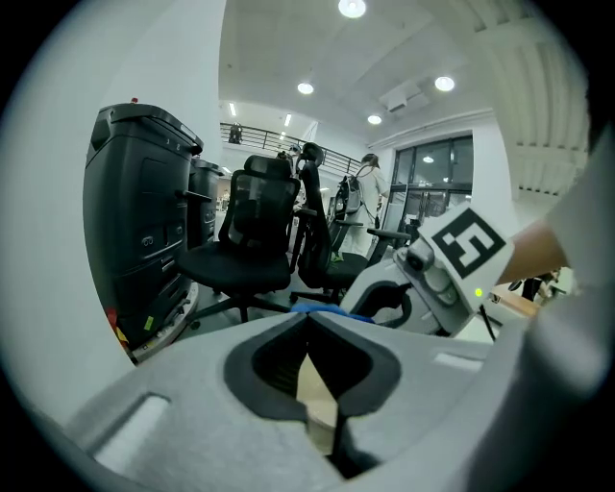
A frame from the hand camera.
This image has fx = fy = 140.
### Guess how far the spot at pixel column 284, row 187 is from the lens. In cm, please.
101.0

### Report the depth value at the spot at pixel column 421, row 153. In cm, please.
433.7

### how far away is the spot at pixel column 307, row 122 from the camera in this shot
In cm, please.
500.1

